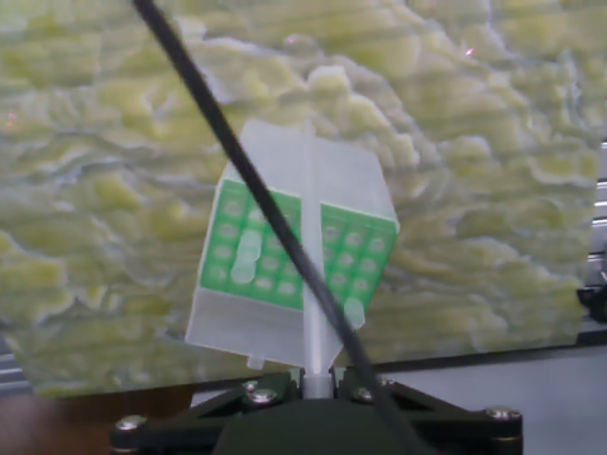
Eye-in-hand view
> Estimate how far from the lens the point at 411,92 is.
0.466 m
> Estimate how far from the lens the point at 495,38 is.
0.441 m
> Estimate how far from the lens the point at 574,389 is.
0.730 m
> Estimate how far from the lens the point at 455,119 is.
0.476 m
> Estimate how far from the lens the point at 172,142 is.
0.490 m
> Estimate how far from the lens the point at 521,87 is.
0.460 m
